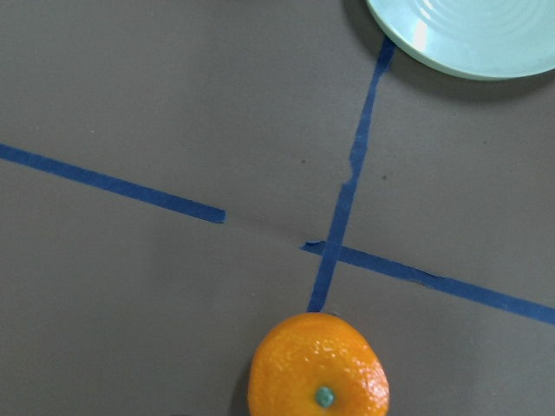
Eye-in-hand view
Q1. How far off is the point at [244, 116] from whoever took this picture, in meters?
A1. 0.297 m

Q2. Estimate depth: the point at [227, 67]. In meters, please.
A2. 0.303 m

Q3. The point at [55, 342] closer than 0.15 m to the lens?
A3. nope

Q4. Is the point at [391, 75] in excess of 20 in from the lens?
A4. nope

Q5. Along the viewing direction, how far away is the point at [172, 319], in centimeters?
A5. 27.2 cm

